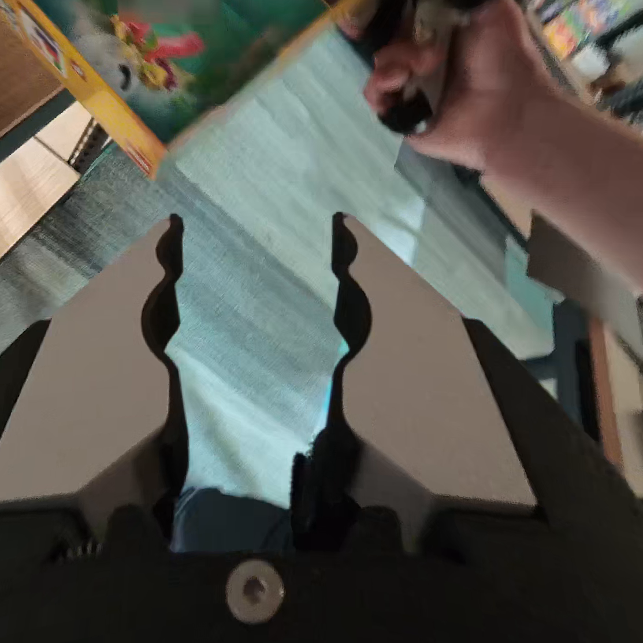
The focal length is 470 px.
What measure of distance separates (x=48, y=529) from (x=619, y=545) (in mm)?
70

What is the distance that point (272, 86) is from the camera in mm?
1686

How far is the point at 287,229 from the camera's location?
1.537 meters

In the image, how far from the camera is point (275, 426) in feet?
4.253

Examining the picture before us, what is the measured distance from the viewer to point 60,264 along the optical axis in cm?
96.8

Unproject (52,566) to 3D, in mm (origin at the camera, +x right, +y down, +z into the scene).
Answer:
(-31, 27, 51)

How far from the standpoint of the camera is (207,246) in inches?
50.22

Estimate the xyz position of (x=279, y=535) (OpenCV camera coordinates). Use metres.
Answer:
(-0.066, 0.269, 0.640)

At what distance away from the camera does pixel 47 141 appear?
0.913 meters

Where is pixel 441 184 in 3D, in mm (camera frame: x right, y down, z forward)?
(582, -741, 2455)

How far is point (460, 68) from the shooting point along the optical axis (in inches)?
12.86

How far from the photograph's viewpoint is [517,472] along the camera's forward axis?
0.237 ft

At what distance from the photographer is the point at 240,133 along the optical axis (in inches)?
58.79
